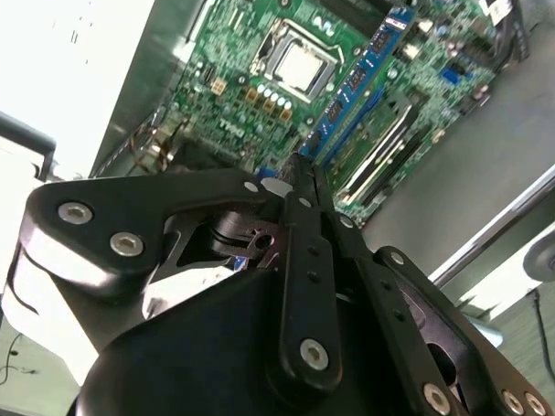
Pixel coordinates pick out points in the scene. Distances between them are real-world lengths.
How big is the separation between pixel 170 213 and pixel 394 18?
0.139 meters

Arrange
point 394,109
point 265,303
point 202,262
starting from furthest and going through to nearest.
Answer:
point 394,109
point 202,262
point 265,303

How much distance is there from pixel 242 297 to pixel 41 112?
0.645 feet

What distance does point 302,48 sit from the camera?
312mm

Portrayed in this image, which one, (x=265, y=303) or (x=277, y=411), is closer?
(x=277, y=411)

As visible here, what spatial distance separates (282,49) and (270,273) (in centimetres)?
27.1

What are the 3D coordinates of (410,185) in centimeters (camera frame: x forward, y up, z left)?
(37.2, 2.4, -13.7)

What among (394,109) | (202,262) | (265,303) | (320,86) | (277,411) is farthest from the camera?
(320,86)

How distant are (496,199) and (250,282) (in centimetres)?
22.9

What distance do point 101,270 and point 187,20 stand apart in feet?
0.898

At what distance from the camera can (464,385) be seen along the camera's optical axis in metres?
0.093

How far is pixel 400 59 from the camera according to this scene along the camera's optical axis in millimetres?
305

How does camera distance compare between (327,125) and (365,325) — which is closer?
(365,325)

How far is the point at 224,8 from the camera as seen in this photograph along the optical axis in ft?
0.991

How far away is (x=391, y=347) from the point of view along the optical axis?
7.6cm

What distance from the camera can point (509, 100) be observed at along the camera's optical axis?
29.8 centimetres

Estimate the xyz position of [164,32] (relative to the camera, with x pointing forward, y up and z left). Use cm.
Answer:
(23.0, 11.3, 7.3)

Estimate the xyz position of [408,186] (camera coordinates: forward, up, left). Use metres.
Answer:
(0.375, 0.023, -0.135)

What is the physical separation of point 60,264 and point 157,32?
18.6cm

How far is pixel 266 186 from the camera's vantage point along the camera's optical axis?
0.440 feet

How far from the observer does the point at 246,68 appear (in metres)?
0.327

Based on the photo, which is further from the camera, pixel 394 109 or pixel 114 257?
pixel 394 109

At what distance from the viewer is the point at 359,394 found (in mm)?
71
